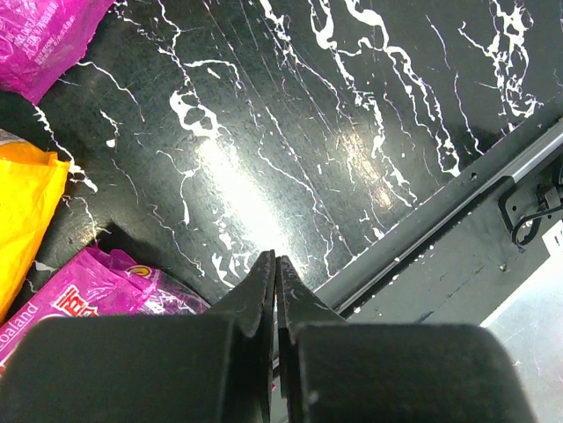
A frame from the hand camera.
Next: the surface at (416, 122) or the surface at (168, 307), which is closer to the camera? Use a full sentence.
Of the surface at (416, 122) and the surface at (168, 307), the shallower in depth is the surface at (168, 307).
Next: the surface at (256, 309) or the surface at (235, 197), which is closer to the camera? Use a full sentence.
Of the surface at (256, 309) and the surface at (235, 197), the shallower in depth is the surface at (256, 309).
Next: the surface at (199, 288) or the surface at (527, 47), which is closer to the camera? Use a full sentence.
Of the surface at (199, 288) and the surface at (527, 47), the shallower in depth is the surface at (199, 288).
